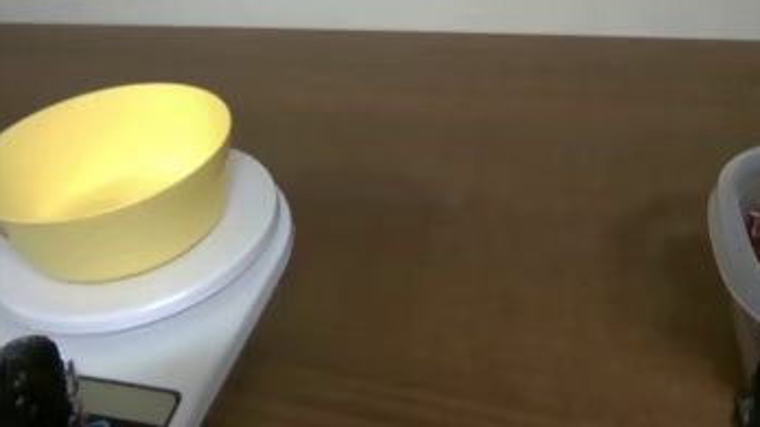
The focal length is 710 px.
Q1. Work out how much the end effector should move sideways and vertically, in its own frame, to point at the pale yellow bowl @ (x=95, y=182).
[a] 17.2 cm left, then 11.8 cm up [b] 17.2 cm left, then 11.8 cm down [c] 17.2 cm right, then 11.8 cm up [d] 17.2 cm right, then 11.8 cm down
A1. b

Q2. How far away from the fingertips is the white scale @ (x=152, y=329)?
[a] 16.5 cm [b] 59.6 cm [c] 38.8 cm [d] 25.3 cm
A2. d

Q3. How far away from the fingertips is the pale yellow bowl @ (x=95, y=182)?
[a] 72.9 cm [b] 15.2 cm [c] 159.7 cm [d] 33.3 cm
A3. d

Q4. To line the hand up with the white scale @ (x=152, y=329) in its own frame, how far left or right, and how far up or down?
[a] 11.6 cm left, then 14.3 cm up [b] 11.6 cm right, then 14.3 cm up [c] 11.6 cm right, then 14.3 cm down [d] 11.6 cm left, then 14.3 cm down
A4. d

